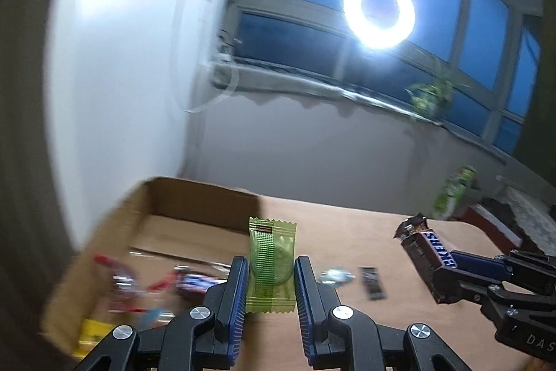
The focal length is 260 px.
To reach the green packet, the cardboard box located at (184, 218) would have to move horizontally in the image, toward the right.
Pushing the green packet to the cardboard box located at (184, 218) moves it, in depth from the camera, farther
